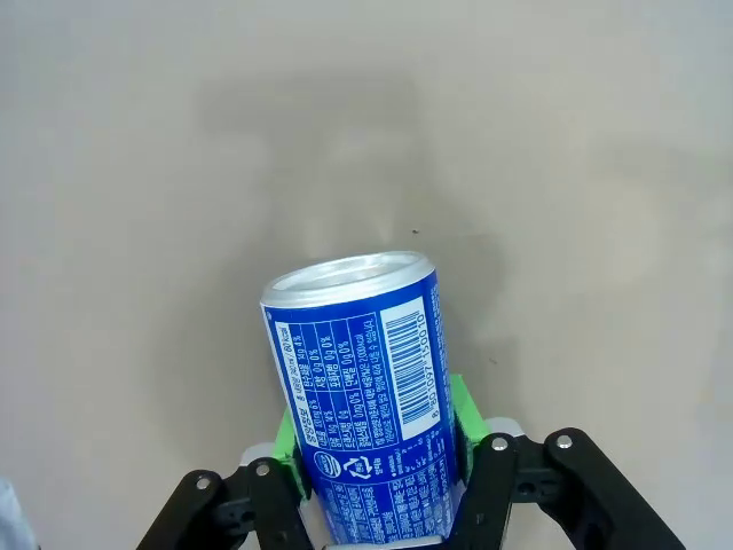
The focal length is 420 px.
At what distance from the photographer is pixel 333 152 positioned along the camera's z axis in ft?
0.46

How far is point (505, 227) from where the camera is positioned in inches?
6.04

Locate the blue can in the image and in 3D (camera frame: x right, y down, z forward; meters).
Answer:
(367, 395), at (0.002, 0.028, 0.101)

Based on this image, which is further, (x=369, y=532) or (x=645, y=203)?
(x=645, y=203)

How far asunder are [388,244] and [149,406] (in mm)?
114

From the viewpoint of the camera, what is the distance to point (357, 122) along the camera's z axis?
14.0 centimetres

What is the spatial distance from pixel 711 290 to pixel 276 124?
9.51 inches

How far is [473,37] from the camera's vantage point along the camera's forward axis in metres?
0.14

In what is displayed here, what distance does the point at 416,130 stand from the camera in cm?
14.3

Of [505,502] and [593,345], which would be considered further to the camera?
[593,345]

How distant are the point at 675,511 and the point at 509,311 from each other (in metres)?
0.24

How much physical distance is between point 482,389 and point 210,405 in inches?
4.32

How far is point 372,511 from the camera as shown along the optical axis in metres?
0.10

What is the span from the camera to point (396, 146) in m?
0.14

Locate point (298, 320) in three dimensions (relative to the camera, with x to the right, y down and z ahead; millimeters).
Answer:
(-15, 9, 101)

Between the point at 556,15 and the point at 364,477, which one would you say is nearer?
the point at 364,477

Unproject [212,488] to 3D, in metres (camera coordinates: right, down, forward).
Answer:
(-0.038, 0.052, 0.093)

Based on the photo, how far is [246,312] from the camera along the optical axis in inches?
5.75
